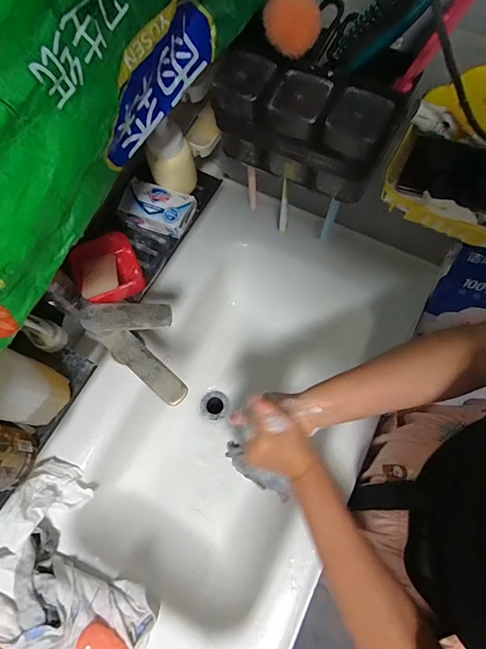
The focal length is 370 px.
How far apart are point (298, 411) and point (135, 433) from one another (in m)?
0.371

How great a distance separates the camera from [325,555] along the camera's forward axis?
402 millimetres

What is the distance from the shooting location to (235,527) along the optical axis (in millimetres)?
676

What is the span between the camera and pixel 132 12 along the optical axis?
26.4 cm

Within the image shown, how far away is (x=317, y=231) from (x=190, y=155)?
295 millimetres

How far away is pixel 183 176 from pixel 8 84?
1.128 ft

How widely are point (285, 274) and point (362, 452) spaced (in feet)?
1.171

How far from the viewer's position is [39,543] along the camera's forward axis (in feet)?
1.722

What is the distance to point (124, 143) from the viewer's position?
1.027ft

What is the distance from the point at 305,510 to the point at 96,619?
0.320 metres

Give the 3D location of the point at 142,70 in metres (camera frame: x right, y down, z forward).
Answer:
(-0.077, -0.197, 0.288)

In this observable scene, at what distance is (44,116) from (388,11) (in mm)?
333

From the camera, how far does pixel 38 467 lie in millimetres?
555

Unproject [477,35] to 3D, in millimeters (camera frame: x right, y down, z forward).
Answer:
(244, -301, 388)

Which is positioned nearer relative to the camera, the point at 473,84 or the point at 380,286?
the point at 473,84

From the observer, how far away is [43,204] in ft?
0.830

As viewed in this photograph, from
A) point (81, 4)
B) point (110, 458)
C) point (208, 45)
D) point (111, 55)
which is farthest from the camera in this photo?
point (110, 458)

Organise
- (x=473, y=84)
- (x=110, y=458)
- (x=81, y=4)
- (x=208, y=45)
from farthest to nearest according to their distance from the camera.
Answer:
(x=110, y=458), (x=473, y=84), (x=208, y=45), (x=81, y=4)

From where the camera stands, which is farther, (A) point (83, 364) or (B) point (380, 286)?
(B) point (380, 286)

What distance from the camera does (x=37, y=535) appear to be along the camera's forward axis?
20.71 inches

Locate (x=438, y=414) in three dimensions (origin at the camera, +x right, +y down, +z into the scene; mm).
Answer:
(268, 123, 511)

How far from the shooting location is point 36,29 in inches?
8.23
